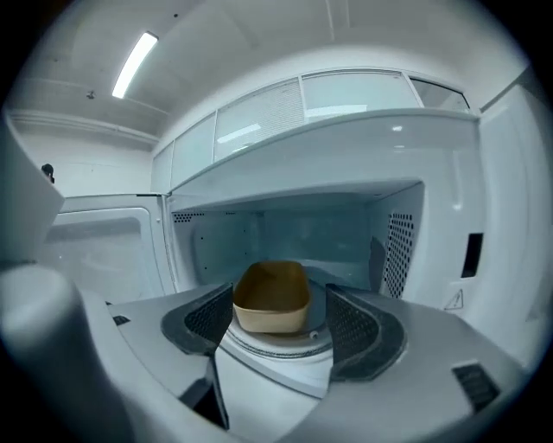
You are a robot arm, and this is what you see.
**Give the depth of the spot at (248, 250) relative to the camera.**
about 0.359 meters

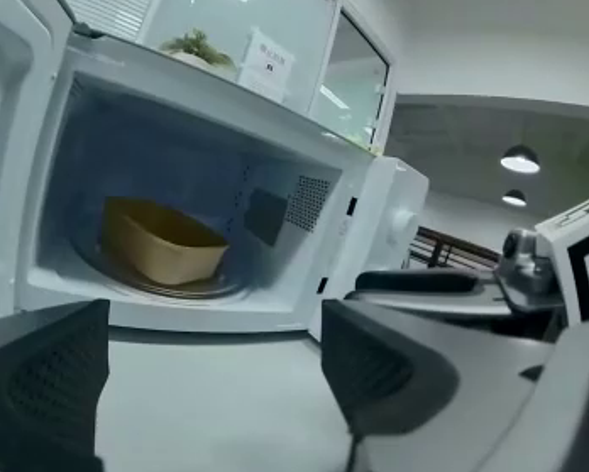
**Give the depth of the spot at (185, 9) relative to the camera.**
about 0.780 meters

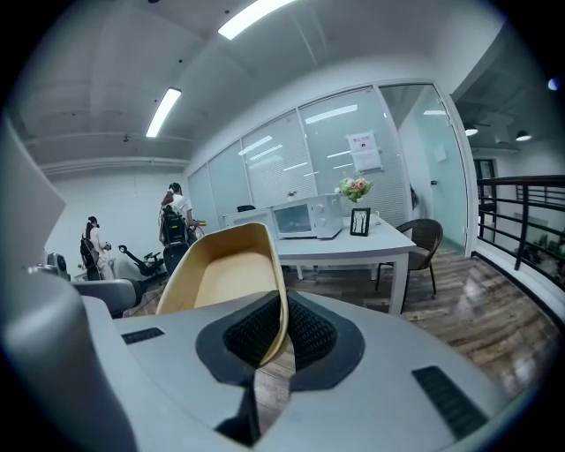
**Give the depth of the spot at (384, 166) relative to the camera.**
about 1.242 meters

